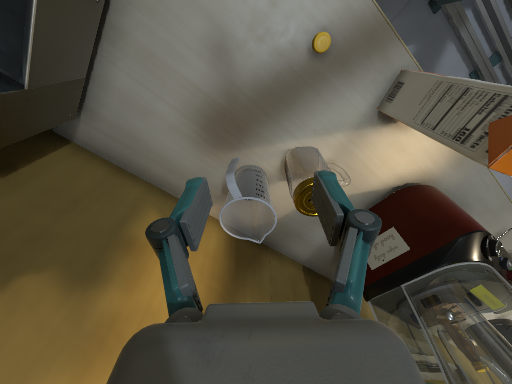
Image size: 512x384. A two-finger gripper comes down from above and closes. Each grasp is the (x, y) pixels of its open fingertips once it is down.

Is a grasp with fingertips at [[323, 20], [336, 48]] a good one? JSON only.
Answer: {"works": false, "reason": "slips"}

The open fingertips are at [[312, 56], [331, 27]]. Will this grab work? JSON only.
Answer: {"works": true}

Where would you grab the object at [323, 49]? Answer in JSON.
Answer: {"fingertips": [[318, 61], [323, 22]]}

